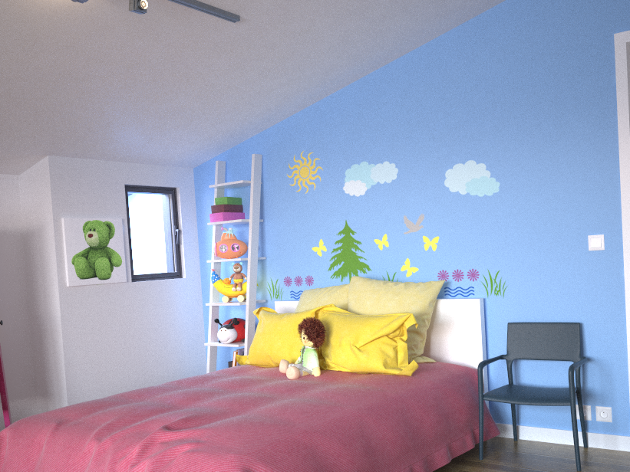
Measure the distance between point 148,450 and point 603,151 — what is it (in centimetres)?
262

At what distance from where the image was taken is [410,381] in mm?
3364

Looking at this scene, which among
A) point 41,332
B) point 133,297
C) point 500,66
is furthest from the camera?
point 133,297

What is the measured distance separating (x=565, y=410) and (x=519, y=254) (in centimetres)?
89

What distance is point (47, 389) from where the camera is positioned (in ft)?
14.7

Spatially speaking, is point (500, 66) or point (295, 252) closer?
point (500, 66)

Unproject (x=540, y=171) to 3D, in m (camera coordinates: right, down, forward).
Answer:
(1.22, -0.35, 3.68)

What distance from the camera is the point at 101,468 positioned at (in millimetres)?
2552

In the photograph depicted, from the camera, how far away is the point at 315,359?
3579 mm

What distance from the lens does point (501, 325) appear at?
3814 mm

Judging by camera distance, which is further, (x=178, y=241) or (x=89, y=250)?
(x=178, y=241)

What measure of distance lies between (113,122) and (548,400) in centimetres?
291

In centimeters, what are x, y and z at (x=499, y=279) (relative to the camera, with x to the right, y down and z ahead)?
(105, 25, 382)

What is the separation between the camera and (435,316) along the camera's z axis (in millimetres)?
3978

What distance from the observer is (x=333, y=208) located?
453 cm

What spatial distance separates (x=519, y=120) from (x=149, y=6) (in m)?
2.00

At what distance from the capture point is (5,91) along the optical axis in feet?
11.4

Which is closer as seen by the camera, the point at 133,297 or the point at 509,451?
the point at 509,451

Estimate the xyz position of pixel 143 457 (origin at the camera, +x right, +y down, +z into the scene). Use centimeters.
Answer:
(-63, 82, 247)

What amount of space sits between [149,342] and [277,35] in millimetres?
2442

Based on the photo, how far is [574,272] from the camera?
11.7 ft

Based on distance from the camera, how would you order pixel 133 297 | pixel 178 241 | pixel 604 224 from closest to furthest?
pixel 604 224 → pixel 133 297 → pixel 178 241

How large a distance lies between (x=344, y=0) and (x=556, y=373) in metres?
2.24
